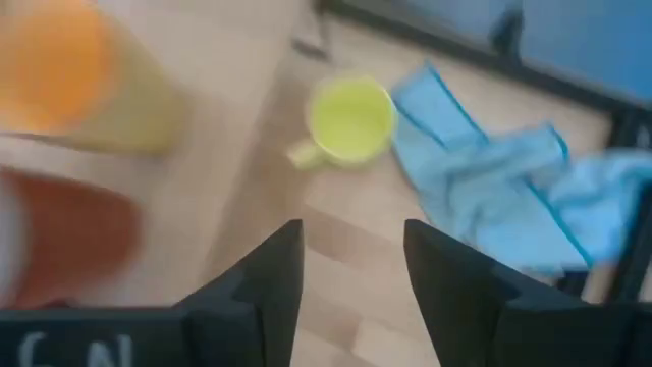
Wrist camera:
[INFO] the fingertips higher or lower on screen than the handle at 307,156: lower
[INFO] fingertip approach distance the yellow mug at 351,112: 0.26m
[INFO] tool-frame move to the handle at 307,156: 0.03m to the left / 0.06m down / 0.31m forward
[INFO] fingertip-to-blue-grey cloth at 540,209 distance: 0.34m
